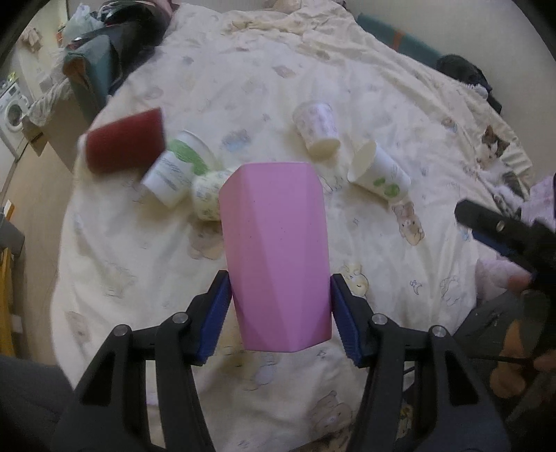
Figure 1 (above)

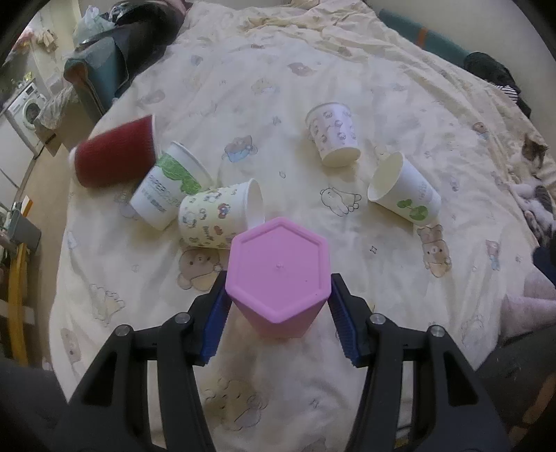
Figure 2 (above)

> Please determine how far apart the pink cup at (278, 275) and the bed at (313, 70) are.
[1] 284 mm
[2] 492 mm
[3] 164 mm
2
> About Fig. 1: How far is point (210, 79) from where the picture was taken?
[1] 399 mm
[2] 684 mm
1
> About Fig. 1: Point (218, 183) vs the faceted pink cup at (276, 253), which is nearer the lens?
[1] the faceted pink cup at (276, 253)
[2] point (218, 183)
1
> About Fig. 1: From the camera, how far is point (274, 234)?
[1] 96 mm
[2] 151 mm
1
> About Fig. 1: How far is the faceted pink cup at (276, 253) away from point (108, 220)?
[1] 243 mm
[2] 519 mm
1
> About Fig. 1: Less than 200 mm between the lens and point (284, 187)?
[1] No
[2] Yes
2
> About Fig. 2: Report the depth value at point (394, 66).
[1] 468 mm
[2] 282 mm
1
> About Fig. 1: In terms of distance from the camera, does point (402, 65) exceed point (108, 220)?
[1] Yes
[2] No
1
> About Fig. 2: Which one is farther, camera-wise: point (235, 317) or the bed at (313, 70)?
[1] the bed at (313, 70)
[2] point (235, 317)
1
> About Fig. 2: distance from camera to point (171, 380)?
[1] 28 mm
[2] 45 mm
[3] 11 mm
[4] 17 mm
2
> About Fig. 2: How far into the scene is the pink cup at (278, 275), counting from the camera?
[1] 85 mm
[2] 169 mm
1
